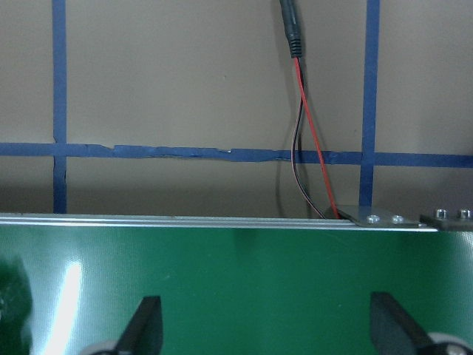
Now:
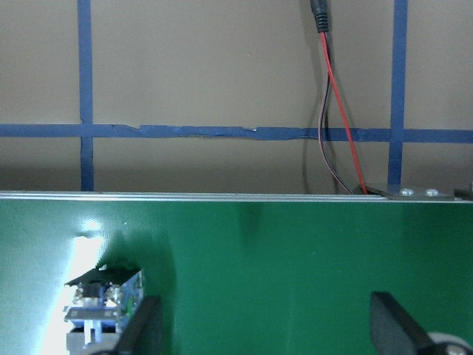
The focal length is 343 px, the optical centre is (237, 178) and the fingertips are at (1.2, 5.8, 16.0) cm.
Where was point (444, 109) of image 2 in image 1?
[415, 133]
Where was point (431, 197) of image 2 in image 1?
[396, 224]
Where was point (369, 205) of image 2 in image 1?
[342, 232]
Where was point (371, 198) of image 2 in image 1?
[343, 224]
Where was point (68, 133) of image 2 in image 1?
[40, 152]
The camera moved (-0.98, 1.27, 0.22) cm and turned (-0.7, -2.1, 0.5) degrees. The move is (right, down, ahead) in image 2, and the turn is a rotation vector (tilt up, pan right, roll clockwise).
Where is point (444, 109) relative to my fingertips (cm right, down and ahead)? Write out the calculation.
Same point in image 1: (415, 133)
Lens distortion: small
With the camera's turn undone = (415, 133) rotated by (0.7, 2.1, -0.5) degrees = (431, 126)
Parallax in y = 126 - 109 = 17 px
Pixels from centre = 126 - 178 = -52 px
Depth = (focal length * move down - pixels from centre * move ahead) / parallax = (343 * 1.27 - (-52) * 0.22) / 17 = (435.61 - (-11.44)) / 17 = 447.05 / 17 = 26.3 cm
Right of the camera = (x - centre x) * depth / focal length = (444 - 237) * 26.3 / 343 = 15.9 cm
Down from the camera = (y - centre y) * depth / focal length = (109 - 178) * 26.3 / 343 = -5.3 cm
Offset = (right, down, depth) - fingertips = (15.9, -5.3, 26.3) - (1.2, 5.8, 16.0) = (14.7, -11.1, 10.3) cm
Between the fingers? no
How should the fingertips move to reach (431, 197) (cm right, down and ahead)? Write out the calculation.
Same point in image 1: (396, 224)
Lens distortion: small
With the camera's turn undone = (396, 224) rotated by (0.7, 2.1, -0.5) degrees = (412, 219)
Parallax in y = 219 - 197 = 22 px
Pixels from centre = 219 - 178 = 41 px
Depth = (focal length * move down - pixels from centre * move ahead) / parallax = (343 * 1.27 - 41 * 0.22) / 22 = (435.61 - 9.02) / 22 = 426.59 / 22 = 19.4 cm
Right of the camera = (x - centre x) * depth / focal length = (431 - 237) * 19.4 / 343 = 11.0 cm
Down from the camera = (y - centre y) * depth / focal length = (197 - 178) * 19.4 / 343 = 1.1 cm
Offset = (right, down, depth) - fingertips = (11.0, 1.1, 19.4) - (1.2, 5.8, 16.0) = (9.8, -4.7, 3.4) cm
Between the fingers? no
